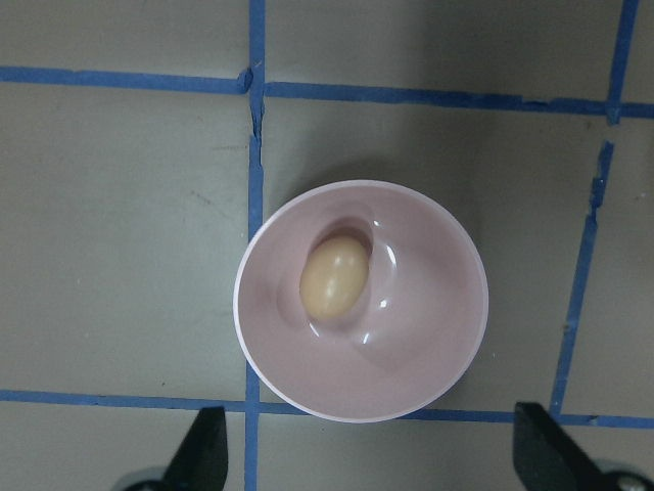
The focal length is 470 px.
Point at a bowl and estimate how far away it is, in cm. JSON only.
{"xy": [373, 363], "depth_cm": 33.0}
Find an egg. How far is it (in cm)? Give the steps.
Pixel: (334, 273)
Edges: (318, 319), (349, 237)
Size in the image = sqrt((349 - 318)^2 + (319 - 237)^2) = 88 px
Physical size: about 5.9 cm
Depth = focal length * physical size / size in the image = 470 * 5.9 / 88 = 31.5 cm
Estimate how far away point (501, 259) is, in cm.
34.5
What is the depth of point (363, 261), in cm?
31.6
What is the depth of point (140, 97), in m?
0.31
